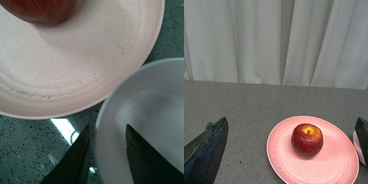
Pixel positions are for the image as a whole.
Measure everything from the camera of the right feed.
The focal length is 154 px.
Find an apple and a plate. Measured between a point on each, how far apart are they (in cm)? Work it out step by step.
Apple: pixel (307, 139), depth ≈ 35.0 cm
Plate: pixel (326, 168), depth ≈ 36.9 cm
Offset in the image plane ≈ 9.1 cm
Depth offset = 36.9 - 35.0 = 1.9 cm
Straight-line distance = √(offset in the image plane² + depth offset²) = √(9.1² + 1.9²) = 9.3 cm
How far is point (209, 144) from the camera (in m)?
0.075
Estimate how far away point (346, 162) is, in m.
0.379
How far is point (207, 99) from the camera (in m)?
0.588
